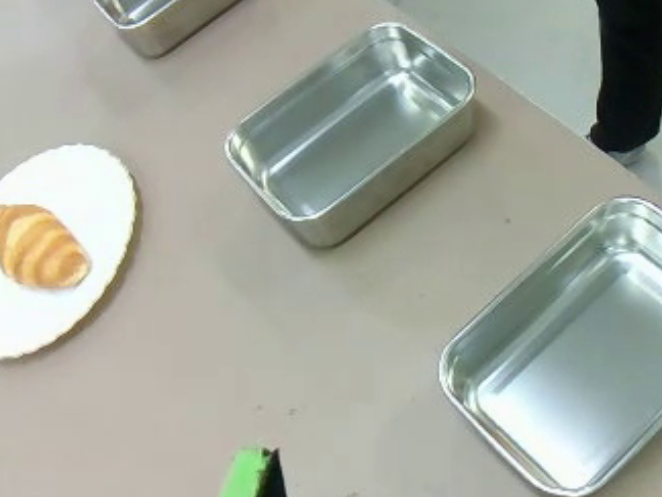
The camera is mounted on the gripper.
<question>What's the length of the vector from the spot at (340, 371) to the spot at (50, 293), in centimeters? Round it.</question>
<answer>approx. 28 centimeters</answer>
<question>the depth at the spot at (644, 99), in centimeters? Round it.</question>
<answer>approx. 134 centimeters</answer>
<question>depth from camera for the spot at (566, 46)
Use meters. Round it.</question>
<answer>approx. 1.76 meters</answer>
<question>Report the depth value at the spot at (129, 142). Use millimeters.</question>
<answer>approx. 700 millimeters</answer>
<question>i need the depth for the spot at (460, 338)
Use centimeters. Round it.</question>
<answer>approx. 44 centimeters</answer>
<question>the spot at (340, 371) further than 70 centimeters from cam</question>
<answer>no</answer>
